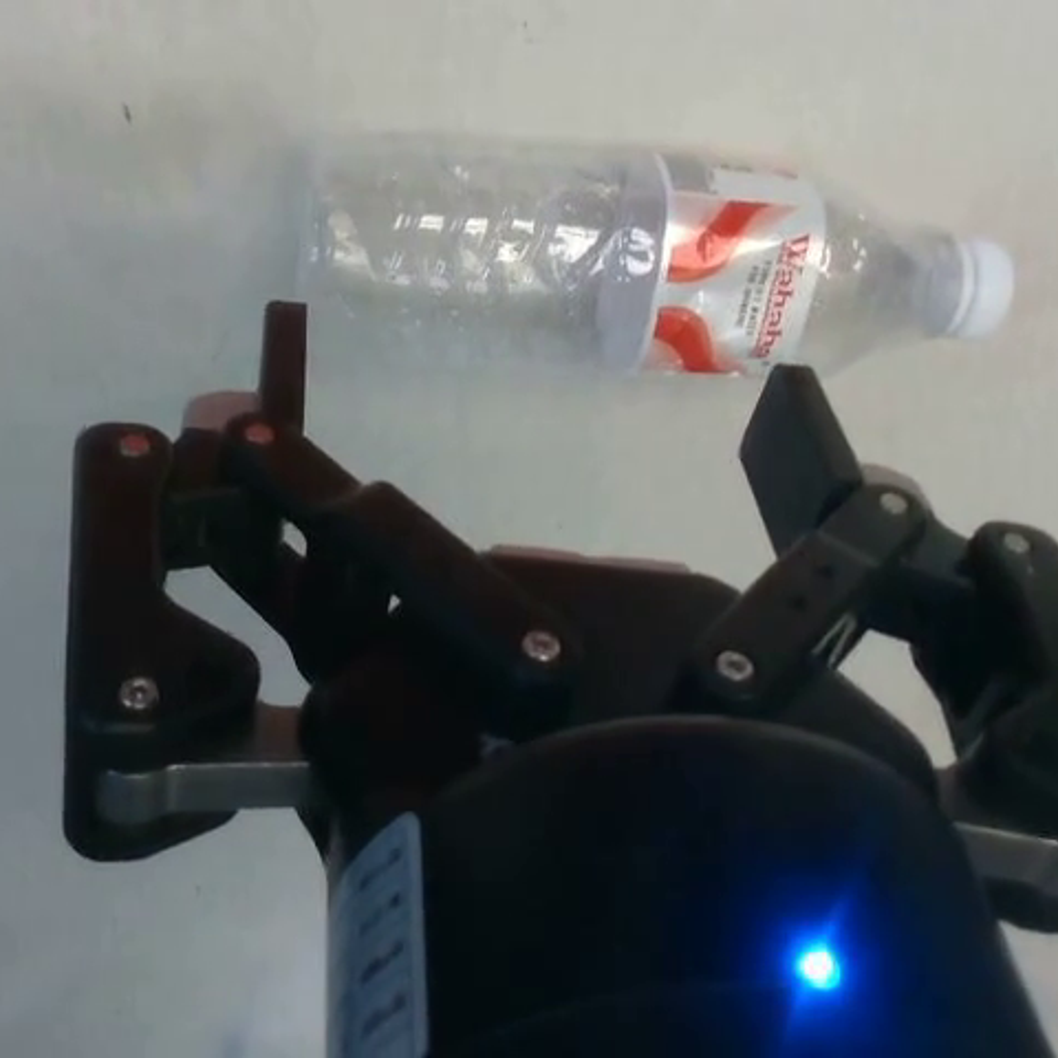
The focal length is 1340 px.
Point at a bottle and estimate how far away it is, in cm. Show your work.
Location: (635, 258)
Edges: (305, 247), (1012, 274)
Apparent size = √((1012 − 305)² + (274 − 247)²) = 708 px
True size ≈ 22.3 cm
Distance from the camera = focal length × true size ÷ apparent size = 1340 × 22.3 ÷ 708 = 42.2 cm
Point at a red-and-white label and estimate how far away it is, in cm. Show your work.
Location: (743, 252)
Edges: (729, 370), (747, 168)
Apparent size = √((747 − 729)² + (370 − 168)²) = 203 px
True size ≈ 6.0 cm
Distance from the camera = focal length × true size ÷ apparent size = 1340 × 6.0 ÷ 203 = 39.6 cm
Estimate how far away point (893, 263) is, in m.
0.420
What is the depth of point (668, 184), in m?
0.400
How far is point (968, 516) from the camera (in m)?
0.527
